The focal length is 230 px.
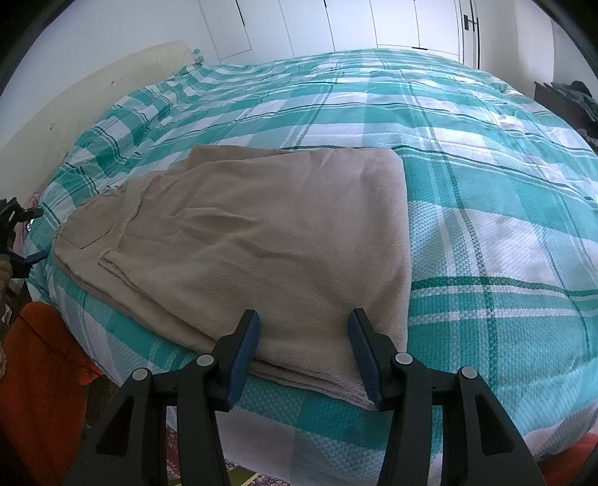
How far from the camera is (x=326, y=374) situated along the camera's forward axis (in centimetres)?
11.2

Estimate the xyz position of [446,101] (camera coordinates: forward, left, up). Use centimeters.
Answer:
(30.8, -28.3, 30.6)

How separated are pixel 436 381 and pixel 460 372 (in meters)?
0.01

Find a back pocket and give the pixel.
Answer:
(85, 232)

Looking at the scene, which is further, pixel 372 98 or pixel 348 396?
pixel 372 98

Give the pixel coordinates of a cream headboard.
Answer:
[94, 96]

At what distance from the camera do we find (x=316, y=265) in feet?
0.51

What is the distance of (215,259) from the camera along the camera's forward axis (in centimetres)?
17.3

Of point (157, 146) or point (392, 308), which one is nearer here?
point (392, 308)

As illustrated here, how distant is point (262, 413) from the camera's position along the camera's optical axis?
0.342 ft

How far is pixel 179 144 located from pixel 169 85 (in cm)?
76.9

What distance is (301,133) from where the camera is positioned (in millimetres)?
297

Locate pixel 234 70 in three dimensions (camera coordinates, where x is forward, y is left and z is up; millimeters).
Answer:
(1053, 427, 1172)

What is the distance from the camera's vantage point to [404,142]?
0.24 m

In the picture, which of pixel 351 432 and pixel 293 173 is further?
pixel 293 173

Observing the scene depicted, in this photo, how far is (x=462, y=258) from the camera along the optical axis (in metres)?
0.13

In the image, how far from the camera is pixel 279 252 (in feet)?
0.54

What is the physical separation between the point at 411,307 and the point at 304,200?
0.398 ft

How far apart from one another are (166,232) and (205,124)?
404 mm
